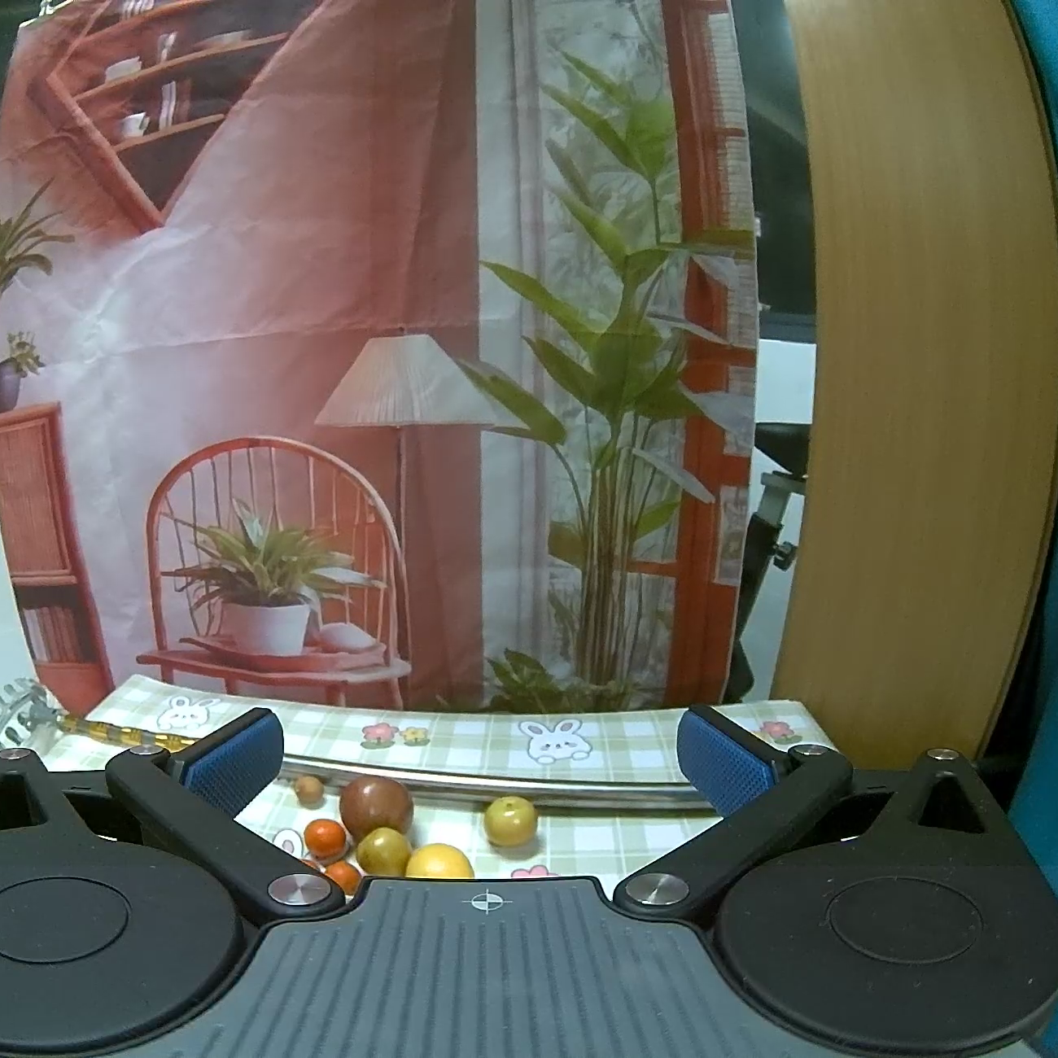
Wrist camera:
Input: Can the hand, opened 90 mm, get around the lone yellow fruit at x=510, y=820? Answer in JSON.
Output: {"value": true}
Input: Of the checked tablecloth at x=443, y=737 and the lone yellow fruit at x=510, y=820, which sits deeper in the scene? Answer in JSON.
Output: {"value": "checked tablecloth"}
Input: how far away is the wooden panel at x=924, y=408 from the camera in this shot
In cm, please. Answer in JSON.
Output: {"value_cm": 48.8}
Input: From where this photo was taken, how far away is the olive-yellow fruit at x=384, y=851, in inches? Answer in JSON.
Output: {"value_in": 17.7}
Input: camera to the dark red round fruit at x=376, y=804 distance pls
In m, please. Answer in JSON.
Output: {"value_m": 0.487}
